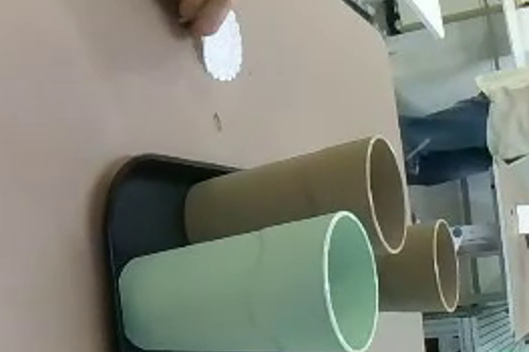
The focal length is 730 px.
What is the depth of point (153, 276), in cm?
46.8
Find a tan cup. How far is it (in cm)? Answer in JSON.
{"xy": [353, 178], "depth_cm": 48.6}
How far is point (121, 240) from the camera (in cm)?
49.4
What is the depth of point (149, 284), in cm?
46.8
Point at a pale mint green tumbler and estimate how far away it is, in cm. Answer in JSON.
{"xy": [290, 288], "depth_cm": 40.8}
